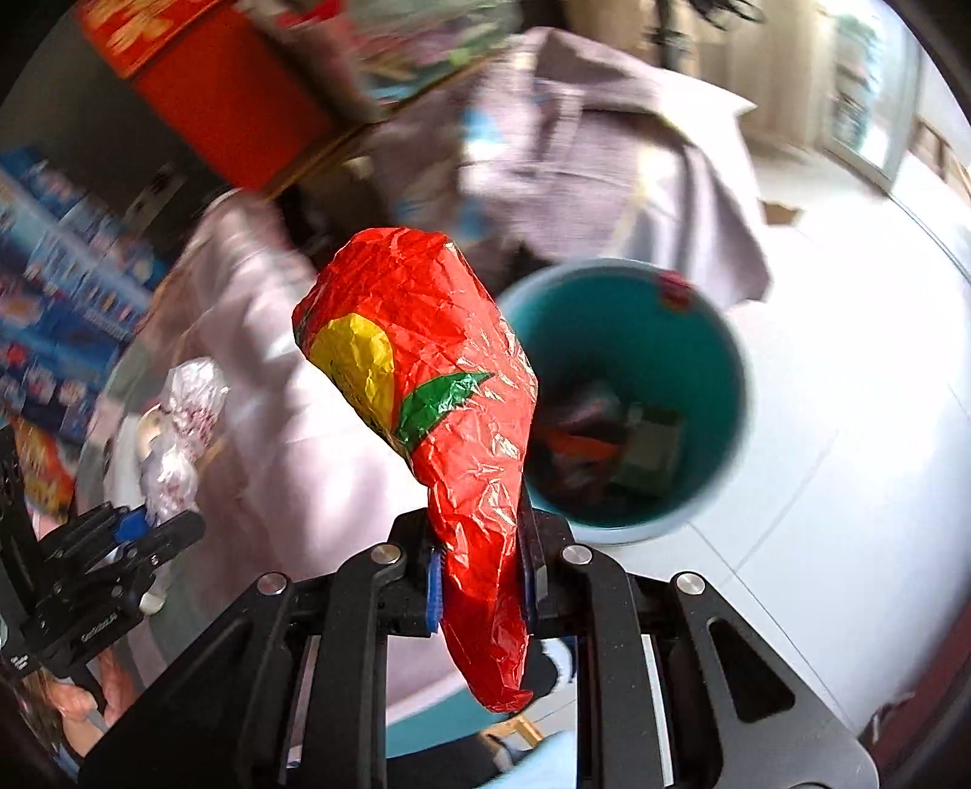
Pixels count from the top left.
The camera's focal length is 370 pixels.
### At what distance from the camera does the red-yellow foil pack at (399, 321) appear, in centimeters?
That's 11.3 cm.

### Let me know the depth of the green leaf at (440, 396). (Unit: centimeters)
Somewhere near 9.6 cm.

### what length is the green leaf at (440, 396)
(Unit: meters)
close to 0.024 m

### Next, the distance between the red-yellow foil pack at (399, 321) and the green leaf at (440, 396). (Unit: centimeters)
Around 3.2 cm.

